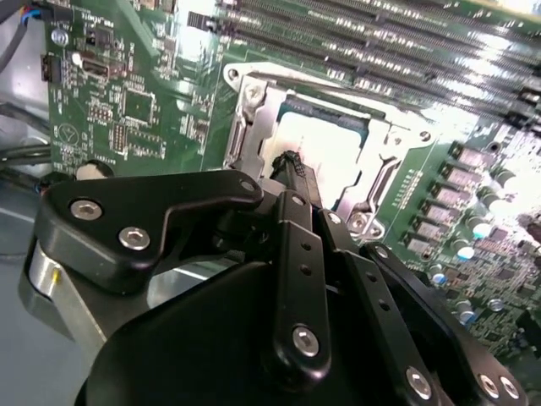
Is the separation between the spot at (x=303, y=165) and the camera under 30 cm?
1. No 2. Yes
2.
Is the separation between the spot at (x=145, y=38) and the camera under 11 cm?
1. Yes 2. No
2.
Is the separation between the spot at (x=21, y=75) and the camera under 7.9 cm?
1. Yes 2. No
2.
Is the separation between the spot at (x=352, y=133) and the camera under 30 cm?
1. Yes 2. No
1.
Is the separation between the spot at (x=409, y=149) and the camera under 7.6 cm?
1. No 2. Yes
1.
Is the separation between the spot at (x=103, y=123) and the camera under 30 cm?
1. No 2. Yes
2.
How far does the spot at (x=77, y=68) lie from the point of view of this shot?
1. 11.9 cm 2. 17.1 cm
2.
